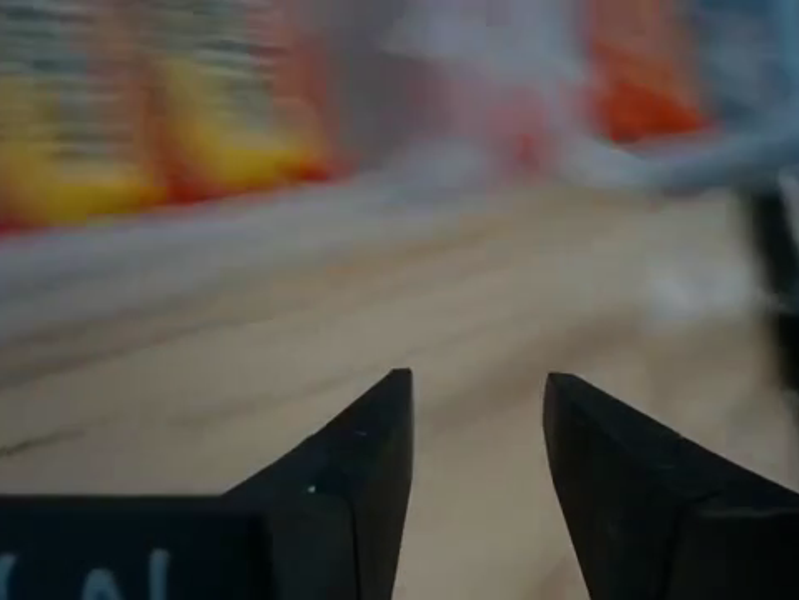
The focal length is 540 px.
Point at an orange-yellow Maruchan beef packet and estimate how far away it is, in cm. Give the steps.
Pixel: (230, 49)
Endpoints: (161, 102), (317, 75)
Size in pixels = √((317 − 161)² + (102 − 75)²) = 158 px
Actual size ≈ 7.6 cm
Depth = focal length × actual size ÷ size in pixels = 540 × 7.6 ÷ 158 = 26.0 cm
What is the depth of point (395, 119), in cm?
29.2
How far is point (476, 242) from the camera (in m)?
0.318
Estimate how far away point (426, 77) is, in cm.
30.9
